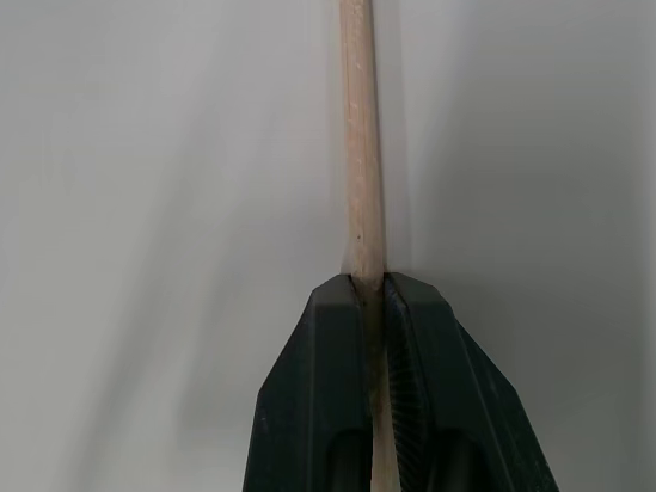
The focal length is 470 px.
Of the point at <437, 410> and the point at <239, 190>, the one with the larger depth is the point at <239, 190>.
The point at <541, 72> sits 10.6cm from the camera.
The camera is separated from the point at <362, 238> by 9.6cm.
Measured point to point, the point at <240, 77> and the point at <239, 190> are 2.7cm apart.
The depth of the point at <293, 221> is 10.0cm.
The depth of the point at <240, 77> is 10.7cm.
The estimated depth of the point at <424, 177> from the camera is 10.0cm.
